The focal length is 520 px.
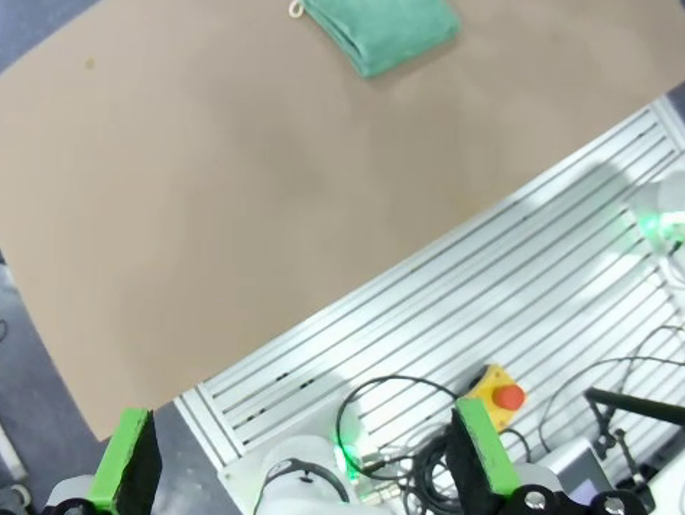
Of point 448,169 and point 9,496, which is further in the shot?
point 9,496

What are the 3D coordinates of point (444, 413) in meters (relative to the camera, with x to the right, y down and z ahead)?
(0.164, 0.245, 0.799)

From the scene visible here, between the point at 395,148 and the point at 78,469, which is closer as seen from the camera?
the point at 395,148

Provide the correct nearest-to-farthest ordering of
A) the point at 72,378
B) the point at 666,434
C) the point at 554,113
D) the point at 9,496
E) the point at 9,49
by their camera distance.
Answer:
the point at 72,378 → the point at 554,113 → the point at 666,434 → the point at 9,496 → the point at 9,49

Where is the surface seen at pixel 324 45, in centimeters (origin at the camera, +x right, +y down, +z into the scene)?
(-2.2, -30.3, 71.0)

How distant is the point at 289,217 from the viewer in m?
0.685

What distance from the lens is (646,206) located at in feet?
2.713

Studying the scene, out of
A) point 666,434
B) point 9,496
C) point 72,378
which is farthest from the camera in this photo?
point 9,496

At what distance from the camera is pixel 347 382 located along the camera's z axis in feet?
2.627

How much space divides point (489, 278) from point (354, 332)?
0.232 meters

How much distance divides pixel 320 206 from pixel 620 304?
1.813ft

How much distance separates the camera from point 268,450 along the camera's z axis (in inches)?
30.90

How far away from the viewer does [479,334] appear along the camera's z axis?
81.3 centimetres

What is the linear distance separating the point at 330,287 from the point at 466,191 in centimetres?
22.3

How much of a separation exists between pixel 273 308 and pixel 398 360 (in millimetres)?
241

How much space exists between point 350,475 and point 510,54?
66.7 centimetres

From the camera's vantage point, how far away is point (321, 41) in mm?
711

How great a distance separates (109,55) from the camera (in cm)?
70.5

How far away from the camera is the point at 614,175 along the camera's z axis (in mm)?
843

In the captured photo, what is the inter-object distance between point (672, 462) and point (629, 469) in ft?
0.275

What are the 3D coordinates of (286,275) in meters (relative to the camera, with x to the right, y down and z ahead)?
(-0.072, 0.023, 0.677)

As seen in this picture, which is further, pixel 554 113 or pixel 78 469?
pixel 78 469

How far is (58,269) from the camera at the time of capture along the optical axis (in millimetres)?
671
